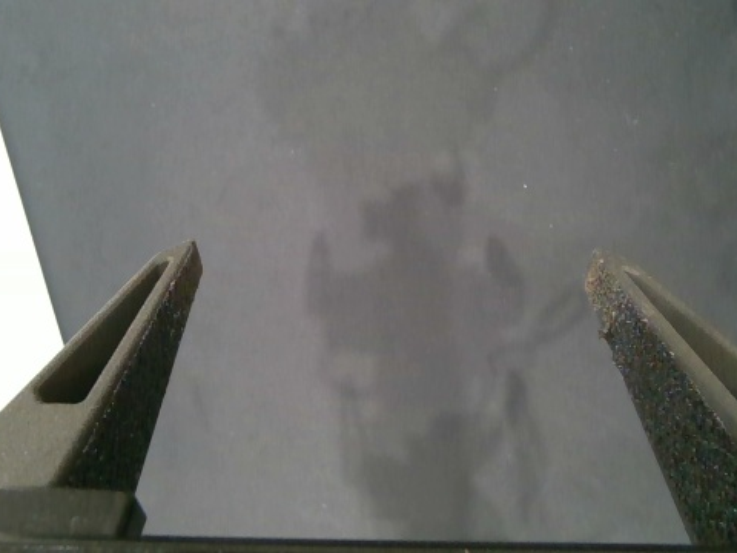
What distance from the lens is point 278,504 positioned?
348 mm

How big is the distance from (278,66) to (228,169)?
68 millimetres

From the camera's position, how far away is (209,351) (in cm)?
33.0

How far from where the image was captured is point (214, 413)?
1.112 ft

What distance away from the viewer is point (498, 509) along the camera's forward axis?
13.16 inches

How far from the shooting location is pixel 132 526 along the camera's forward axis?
0.06 meters

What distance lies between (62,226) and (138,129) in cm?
8.6

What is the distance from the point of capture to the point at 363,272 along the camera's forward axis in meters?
0.31

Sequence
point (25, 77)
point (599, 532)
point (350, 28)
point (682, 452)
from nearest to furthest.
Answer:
1. point (682, 452)
2. point (350, 28)
3. point (25, 77)
4. point (599, 532)

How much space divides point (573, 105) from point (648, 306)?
0.21 metres

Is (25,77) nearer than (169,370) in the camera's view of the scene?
No

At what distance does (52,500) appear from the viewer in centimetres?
5.9

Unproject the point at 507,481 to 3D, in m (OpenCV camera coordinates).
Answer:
(0.091, 0.135, 0.330)

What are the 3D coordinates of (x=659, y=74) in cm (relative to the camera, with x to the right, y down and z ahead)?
(15.9, -11.0, 27.5)

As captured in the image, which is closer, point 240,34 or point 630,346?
point 630,346

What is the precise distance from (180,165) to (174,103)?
37 millimetres

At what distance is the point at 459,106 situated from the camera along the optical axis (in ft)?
0.94

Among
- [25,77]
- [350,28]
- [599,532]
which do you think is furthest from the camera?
[599,532]

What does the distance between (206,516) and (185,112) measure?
0.28 metres

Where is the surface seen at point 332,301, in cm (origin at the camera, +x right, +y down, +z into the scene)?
(-2.3, 1.6, 31.7)

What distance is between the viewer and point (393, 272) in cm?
31.0

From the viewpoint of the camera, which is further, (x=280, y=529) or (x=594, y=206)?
(x=280, y=529)

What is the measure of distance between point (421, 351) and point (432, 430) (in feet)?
0.18
